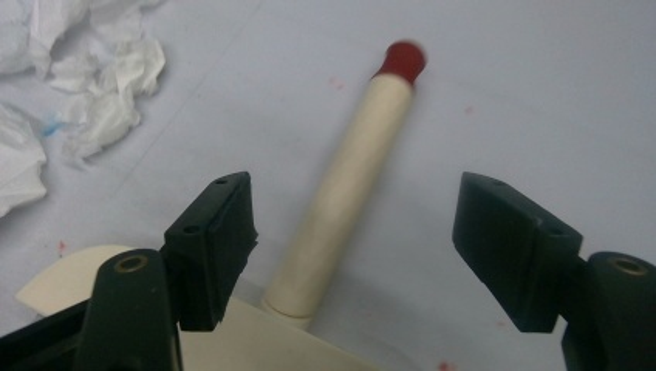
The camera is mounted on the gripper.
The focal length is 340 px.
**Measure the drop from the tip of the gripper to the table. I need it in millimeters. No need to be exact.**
38

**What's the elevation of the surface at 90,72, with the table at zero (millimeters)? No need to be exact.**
0

